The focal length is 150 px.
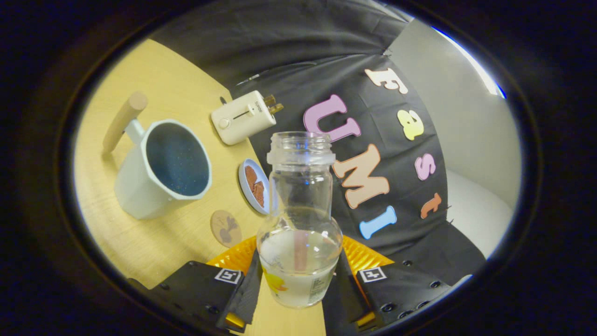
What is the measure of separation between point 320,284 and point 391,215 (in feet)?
3.438

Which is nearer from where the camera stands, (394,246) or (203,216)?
(203,216)

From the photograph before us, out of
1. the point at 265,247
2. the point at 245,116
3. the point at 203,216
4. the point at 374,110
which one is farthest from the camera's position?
the point at 374,110

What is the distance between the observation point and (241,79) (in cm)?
72.0

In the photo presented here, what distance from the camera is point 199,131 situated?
1.005 feet

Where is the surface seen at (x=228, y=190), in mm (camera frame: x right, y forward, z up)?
(-170, 327, -45)

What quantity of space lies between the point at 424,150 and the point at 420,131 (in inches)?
6.62

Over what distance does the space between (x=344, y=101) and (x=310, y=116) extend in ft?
0.848

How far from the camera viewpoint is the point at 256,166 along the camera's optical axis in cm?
52.6

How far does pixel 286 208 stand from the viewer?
0.094 m

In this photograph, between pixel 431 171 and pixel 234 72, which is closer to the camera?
pixel 234 72

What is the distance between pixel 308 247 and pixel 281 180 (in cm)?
5.1

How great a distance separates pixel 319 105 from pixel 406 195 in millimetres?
922

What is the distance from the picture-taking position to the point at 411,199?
911mm

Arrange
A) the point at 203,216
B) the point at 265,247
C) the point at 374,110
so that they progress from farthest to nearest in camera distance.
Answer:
the point at 374,110, the point at 203,216, the point at 265,247

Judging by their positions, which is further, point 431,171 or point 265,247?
point 431,171

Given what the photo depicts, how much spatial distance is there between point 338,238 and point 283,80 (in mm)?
1053

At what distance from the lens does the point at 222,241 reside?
21.1cm

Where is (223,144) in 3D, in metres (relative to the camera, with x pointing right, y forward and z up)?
(-0.237, 0.411, 0.100)

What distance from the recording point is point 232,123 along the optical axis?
1.229 feet

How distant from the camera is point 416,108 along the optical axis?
849 mm

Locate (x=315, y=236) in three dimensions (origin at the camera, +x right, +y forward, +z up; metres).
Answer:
(0.008, 0.088, -0.045)

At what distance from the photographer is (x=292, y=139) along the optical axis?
0.085m
